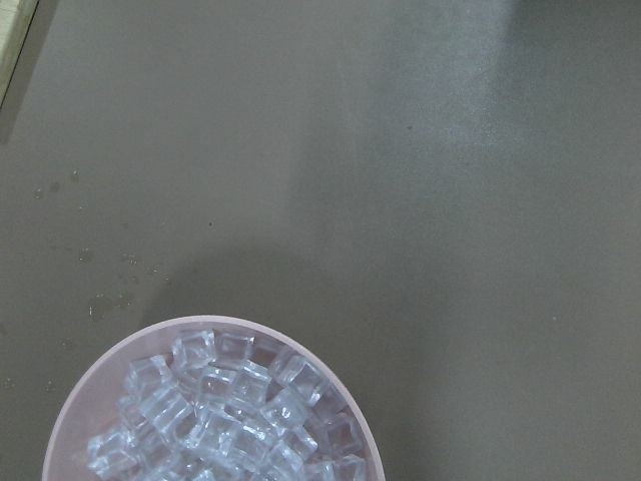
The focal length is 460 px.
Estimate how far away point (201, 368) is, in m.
0.30
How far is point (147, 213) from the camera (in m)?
0.38
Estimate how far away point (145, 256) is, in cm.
38.0
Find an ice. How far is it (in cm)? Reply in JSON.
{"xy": [298, 375], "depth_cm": 26.5}
